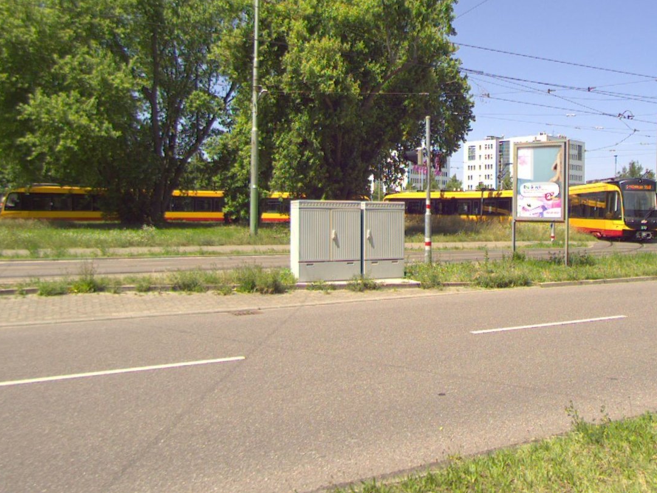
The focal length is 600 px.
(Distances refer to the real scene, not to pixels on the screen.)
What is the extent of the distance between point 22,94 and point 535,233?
2931 centimetres

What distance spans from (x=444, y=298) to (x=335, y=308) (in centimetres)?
209

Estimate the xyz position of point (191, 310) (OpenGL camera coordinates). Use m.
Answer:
(-2.09, -0.94, -9.70)

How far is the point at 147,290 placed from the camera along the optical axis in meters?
11.3

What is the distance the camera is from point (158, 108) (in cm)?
4263

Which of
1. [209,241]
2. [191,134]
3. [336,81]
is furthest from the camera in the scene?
[191,134]

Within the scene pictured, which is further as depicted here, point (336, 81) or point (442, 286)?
point (336, 81)

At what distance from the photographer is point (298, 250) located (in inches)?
485

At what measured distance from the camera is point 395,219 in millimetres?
13138

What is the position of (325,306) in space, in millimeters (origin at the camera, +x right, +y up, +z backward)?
(-24, -940, -9918)

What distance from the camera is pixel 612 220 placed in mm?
31041

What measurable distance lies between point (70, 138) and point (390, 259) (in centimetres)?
2318

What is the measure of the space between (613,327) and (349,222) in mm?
6319

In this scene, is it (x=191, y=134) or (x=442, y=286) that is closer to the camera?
(x=442, y=286)

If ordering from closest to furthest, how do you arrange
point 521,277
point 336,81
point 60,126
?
point 521,277, point 336,81, point 60,126

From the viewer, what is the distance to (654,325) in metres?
7.72

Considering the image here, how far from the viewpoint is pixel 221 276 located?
11.7 metres

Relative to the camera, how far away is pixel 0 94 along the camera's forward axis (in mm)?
34143

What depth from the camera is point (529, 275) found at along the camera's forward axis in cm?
1291

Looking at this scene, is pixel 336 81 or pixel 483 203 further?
pixel 483 203

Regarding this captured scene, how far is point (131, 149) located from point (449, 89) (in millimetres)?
22731

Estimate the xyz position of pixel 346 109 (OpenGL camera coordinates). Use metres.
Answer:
(0.86, 6.08, -27.41)

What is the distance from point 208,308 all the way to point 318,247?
10.5 ft
